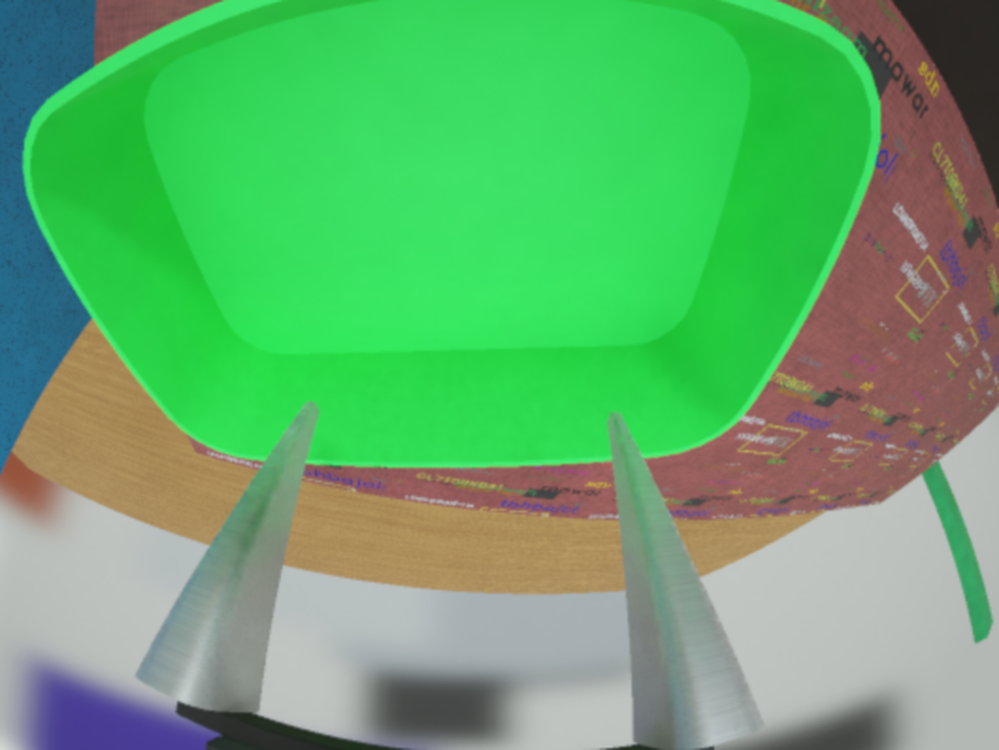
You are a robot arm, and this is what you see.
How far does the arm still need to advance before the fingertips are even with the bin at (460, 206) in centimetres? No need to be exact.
I'd say 11 centimeters.
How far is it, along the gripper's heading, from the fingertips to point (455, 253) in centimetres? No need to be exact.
That'd be 11 centimeters.
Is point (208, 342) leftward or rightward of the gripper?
Hmm, left.
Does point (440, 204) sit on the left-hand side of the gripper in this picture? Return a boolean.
True
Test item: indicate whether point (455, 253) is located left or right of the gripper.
The answer is left.
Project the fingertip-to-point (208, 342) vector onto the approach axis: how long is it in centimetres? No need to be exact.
About 8 centimeters, forward only.
